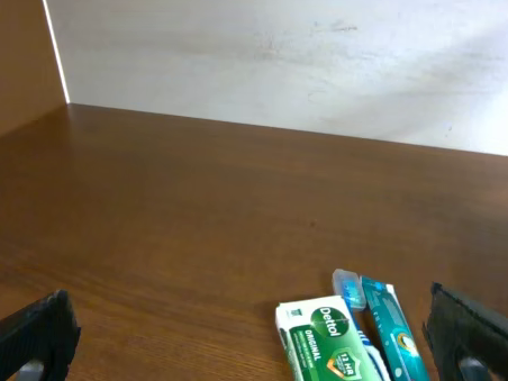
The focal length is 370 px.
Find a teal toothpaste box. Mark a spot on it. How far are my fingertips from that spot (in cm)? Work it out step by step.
Where the fingertips would meet: at (252, 308), depth ≈ 9.5 cm
Teal toothpaste box: at (405, 362), depth ≈ 24.6 cm
Ahead = object depth - fingertip depth = 24.6 - 9.5 = 15.1 cm
Right of the fingertips ≈ 10.3 cm
Down from the fingertips ≈ 9.1 cm
Distance = √(ahead² + right² + down²) = √(15.1² + 10.3² + 9.1²) = 20.4 cm
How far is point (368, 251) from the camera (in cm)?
37.3
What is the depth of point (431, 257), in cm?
36.3
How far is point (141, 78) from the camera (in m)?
0.69
